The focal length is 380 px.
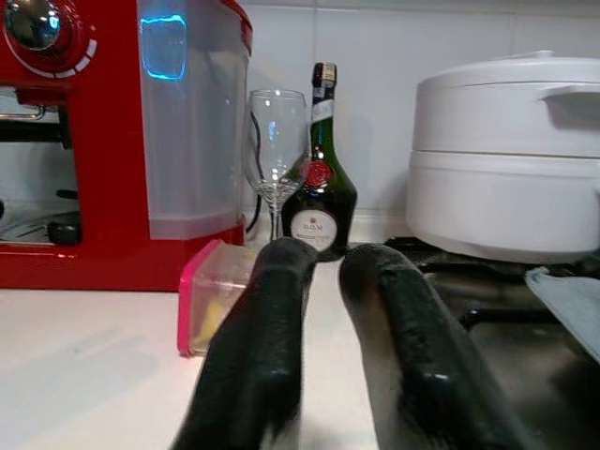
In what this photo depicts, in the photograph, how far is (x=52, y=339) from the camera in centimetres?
25.9

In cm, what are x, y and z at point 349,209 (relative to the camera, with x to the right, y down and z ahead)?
(6.1, -1.4, 46.3)

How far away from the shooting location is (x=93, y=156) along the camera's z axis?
33.0 centimetres

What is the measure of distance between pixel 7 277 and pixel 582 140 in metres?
0.51

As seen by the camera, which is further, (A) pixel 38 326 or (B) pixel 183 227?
(B) pixel 183 227

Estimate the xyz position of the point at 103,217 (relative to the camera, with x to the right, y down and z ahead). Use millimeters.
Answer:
(-177, -4, 341)

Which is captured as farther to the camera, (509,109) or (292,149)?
(292,149)

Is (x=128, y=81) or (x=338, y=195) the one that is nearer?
(x=128, y=81)

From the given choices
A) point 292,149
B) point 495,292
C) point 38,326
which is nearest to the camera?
point 38,326

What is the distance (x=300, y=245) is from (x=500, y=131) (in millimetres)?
288

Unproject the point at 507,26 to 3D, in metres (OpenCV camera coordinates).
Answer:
(0.290, -0.271, 0.524)

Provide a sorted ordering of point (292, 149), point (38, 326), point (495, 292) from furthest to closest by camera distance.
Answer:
point (292, 149) → point (495, 292) → point (38, 326)

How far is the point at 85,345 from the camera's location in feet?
0.83

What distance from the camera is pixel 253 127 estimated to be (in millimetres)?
401

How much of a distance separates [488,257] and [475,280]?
0.04 m

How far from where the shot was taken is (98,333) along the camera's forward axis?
0.27 metres

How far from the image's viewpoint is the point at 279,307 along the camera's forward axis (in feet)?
0.21

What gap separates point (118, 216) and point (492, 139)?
1.099ft

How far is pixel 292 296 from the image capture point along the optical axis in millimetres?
69

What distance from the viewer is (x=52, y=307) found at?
0.31 metres

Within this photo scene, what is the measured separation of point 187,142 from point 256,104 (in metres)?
0.10

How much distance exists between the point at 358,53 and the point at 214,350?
538 millimetres

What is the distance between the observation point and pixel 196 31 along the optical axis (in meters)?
0.32
